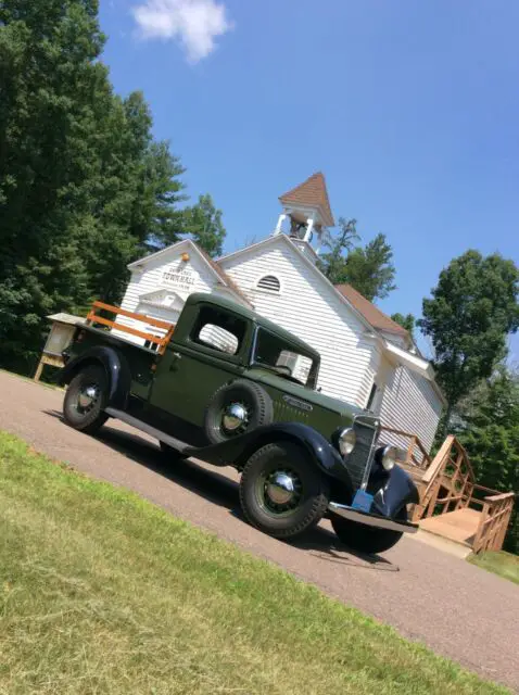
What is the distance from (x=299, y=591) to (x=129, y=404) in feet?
13.3

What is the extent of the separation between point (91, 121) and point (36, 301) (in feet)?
25.1

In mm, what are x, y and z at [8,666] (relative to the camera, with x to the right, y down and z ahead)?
(-845, 1071, 2115)

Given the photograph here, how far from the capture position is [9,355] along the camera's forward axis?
2641cm

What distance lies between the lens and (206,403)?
6.92 metres

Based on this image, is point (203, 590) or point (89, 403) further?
point (89, 403)

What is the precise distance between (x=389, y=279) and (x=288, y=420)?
5519cm

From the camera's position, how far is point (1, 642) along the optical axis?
2.22 meters

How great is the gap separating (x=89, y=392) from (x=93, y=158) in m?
20.9

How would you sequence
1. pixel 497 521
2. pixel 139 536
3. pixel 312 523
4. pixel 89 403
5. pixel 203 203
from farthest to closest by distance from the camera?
pixel 203 203 → pixel 497 521 → pixel 89 403 → pixel 312 523 → pixel 139 536

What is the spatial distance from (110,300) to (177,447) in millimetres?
35141

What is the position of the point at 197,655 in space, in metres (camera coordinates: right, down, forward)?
(-0.25, 1.24, 2.53)

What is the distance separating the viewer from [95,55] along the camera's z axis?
965 inches

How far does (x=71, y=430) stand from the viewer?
7.84 m

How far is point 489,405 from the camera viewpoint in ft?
92.5

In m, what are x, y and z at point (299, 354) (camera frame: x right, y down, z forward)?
(0.49, 0.09, 7.83)

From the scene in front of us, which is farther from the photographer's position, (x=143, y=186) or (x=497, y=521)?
(x=143, y=186)

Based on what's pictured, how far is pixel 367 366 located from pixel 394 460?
12637 mm

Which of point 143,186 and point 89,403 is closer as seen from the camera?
point 89,403

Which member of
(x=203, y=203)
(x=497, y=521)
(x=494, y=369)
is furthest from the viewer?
(x=203, y=203)

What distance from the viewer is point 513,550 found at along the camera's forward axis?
58.9 ft

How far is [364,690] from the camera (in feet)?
9.36

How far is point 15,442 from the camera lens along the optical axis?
585 cm
